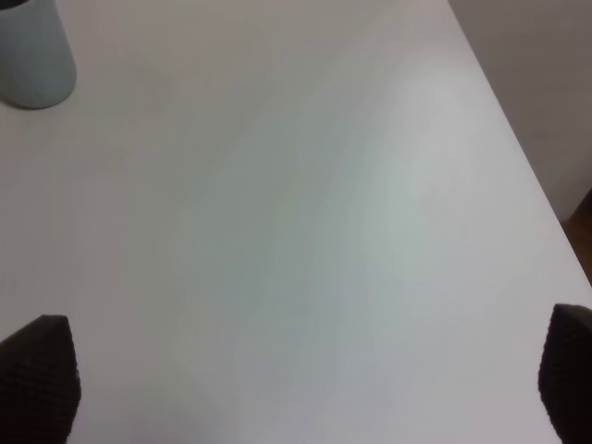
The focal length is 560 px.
- the table at (324,185) distance from lens (centimetres): 40.0
